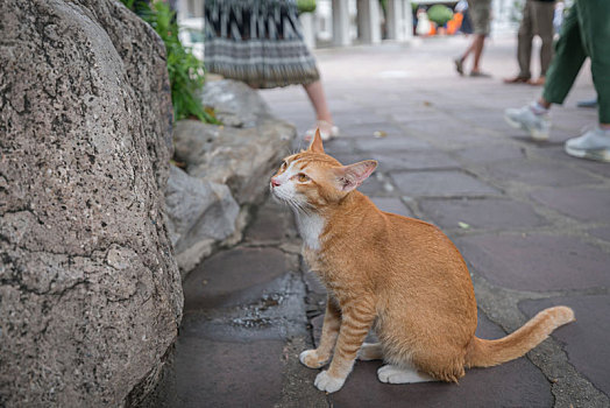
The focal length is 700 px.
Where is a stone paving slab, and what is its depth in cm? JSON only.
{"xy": [481, 213], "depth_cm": 160.3}
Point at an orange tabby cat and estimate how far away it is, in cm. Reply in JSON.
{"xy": [389, 282], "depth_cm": 107.3}
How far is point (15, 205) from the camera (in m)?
0.89
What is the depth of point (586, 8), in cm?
177.5
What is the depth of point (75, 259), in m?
0.91
